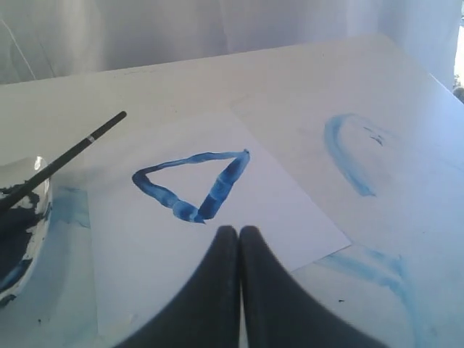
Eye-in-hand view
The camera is 251 mm above the tabletop.
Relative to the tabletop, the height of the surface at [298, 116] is 0 mm.
